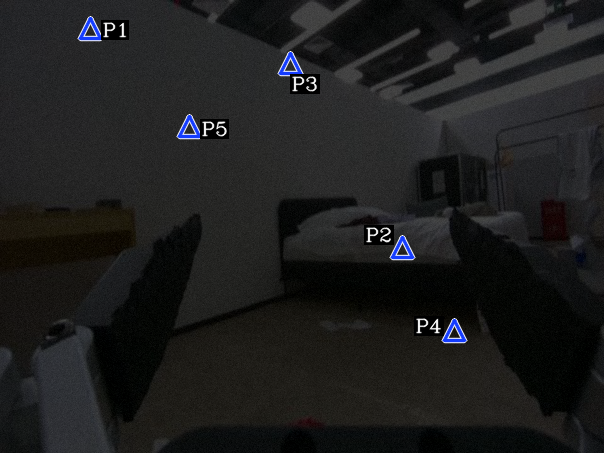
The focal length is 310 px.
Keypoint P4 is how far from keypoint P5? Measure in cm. 236 centimeters
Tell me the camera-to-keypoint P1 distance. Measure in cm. 212 centimeters
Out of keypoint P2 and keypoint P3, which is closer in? keypoint P2
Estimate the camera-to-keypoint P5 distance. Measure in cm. 261 centimeters
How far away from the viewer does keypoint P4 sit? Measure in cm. 197 centimeters
